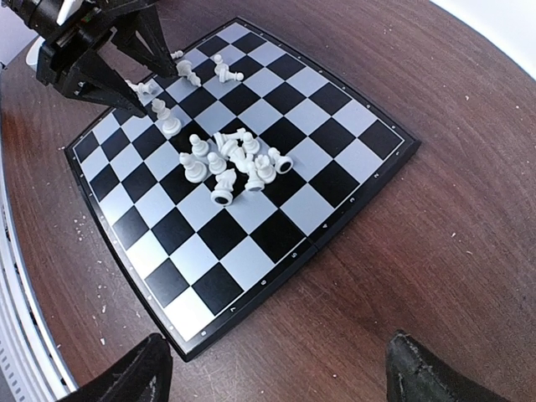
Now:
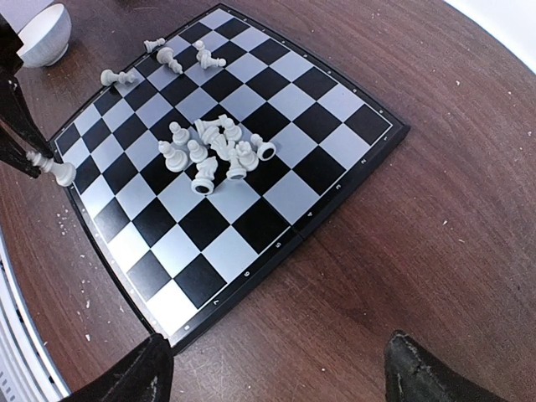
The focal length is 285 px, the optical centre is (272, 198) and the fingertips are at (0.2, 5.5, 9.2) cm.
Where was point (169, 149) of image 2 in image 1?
[190, 160]
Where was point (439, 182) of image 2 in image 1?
[448, 195]
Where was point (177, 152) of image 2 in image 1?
[197, 163]
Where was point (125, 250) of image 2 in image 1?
[143, 257]
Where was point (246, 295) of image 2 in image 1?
[262, 303]
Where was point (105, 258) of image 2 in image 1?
[123, 264]
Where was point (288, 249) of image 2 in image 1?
[303, 259]
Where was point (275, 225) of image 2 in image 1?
[292, 236]
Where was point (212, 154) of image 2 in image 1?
[231, 166]
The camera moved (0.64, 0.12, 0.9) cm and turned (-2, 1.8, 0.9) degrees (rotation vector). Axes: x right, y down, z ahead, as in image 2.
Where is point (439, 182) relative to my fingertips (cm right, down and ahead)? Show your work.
Same point in image 1: (448, 195)
Lens distortion: too large to triangulate
Depth ≈ 23.1 cm
Right of the camera ≈ 15.4 cm
Down from the camera ≈ -1.5 cm
From the fingertips = (right, down, depth) − fingertips = (15.4, -1.5, 23.1) − (0.2, 5.5, 9.2) = (15.2, -7.0, 13.9) cm
Is that point where the fingertips would close? no
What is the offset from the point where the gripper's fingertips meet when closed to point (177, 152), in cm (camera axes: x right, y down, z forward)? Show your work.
Same point in image 1: (197, 163)
Lens distortion: small
Without the rotation = (197, 163) rotated by (2, -1.8, -0.9) degrees = (186, 154)
Shift in x = 186 − 177 = 9 px, too small to triangulate
Depth ≈ 23.0 cm
Right of the camera ≈ -8.0 cm
Down from the camera ≈ -4.0 cm
From the fingertips = (right, down, depth) − fingertips = (-8.0, -4.0, 23.0) − (0.2, 5.5, 9.2) = (-8.2, -9.5, 13.8) cm
Is that point where the fingertips would close? no
